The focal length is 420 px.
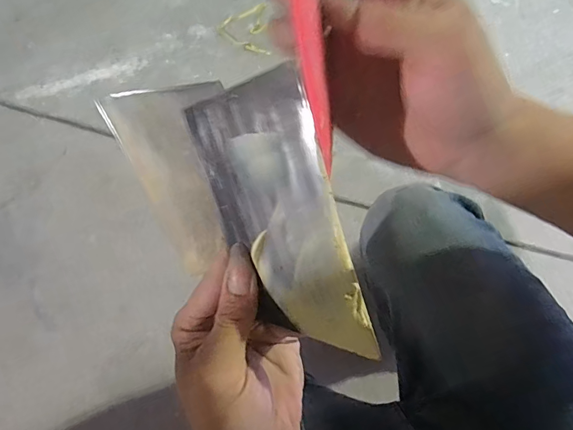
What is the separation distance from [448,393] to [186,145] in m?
0.333

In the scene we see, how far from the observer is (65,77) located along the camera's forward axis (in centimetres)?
113.4

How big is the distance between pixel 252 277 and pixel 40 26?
51.96 inches

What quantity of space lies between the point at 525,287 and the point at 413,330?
4.10 inches

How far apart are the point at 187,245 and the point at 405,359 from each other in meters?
0.281

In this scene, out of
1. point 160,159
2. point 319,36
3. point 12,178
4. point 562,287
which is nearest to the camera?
point 319,36

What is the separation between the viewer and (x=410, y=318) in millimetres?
390

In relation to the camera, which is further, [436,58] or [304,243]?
[304,243]

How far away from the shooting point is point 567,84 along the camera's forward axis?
3.456 ft

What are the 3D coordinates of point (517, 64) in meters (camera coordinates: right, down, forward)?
(0.612, -0.398, 1.111)

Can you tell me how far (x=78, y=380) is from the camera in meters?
0.797

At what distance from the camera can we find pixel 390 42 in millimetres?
186

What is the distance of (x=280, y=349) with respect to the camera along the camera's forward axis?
0.266 m

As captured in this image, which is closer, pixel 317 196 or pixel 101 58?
pixel 317 196

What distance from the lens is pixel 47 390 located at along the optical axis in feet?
2.549

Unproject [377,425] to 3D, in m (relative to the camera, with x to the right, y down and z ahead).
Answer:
(0.101, 0.232, 0.463)

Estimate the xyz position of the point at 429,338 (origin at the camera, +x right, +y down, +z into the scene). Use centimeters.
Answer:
(13.2, 11.4, 38.7)

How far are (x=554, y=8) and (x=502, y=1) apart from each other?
15.6 centimetres

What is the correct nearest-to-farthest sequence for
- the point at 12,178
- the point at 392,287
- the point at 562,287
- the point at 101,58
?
the point at 392,287
the point at 562,287
the point at 12,178
the point at 101,58

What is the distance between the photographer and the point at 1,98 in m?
1.096

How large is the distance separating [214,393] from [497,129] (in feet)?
0.643

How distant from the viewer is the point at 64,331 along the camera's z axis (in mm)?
821

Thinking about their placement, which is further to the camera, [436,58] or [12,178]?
[12,178]
